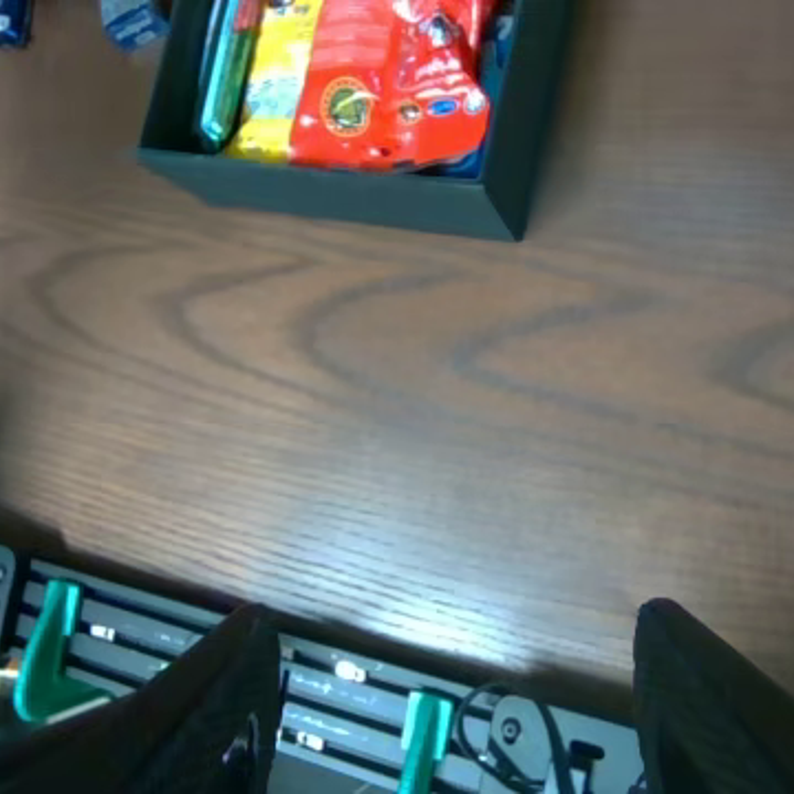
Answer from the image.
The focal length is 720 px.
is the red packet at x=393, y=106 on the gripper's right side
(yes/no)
no
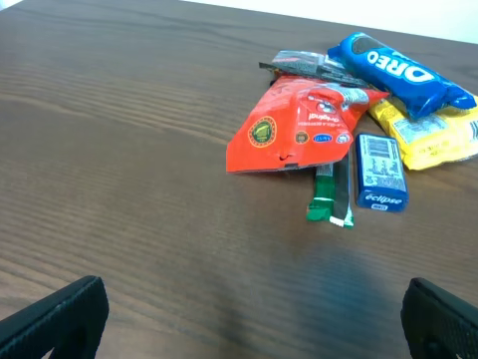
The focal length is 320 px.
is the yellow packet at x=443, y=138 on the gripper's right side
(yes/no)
yes
